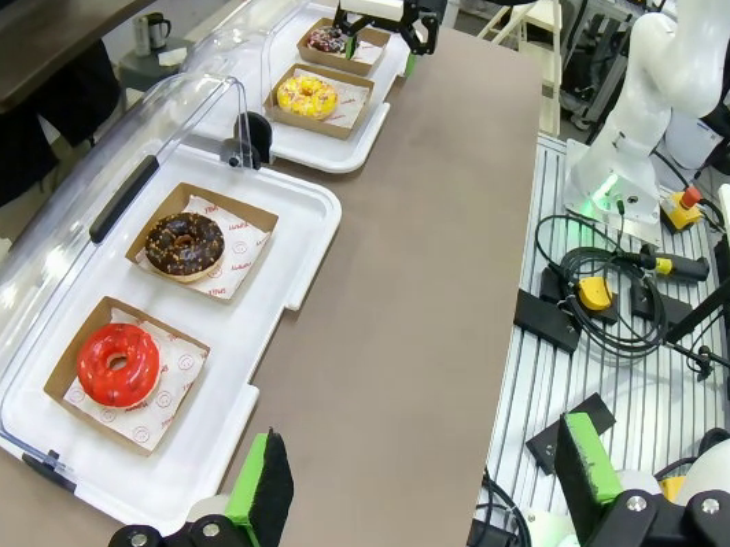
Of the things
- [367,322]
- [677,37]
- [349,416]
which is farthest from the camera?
[677,37]

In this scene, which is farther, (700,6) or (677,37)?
(677,37)

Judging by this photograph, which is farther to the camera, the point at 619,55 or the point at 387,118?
the point at 619,55

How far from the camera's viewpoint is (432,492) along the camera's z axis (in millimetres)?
472

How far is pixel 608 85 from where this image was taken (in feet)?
6.941

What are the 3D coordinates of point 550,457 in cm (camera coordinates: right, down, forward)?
(26.4, 26.1, 64.0)

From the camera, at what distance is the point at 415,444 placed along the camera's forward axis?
1.635 ft

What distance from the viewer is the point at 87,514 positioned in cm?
40.0

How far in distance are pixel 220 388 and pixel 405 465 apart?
20.6 centimetres

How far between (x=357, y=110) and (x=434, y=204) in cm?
21.4

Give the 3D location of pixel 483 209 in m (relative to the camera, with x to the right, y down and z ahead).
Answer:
(0.170, -0.093, 0.698)

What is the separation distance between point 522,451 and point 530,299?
0.253m

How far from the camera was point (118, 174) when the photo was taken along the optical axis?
40.0cm

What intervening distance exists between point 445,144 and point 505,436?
0.456 metres

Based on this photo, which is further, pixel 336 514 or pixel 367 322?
pixel 367 322

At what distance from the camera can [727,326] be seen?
0.847 meters

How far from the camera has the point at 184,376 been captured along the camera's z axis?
0.484 metres

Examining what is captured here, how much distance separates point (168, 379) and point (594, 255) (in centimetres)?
75.7

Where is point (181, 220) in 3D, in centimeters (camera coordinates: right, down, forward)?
(-22.1, -6.5, 57.2)

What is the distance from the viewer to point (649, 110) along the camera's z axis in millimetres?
769

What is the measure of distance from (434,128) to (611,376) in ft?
1.658

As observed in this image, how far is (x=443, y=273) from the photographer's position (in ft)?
2.053

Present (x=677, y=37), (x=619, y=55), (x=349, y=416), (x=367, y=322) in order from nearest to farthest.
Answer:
(x=349, y=416) → (x=367, y=322) → (x=677, y=37) → (x=619, y=55)
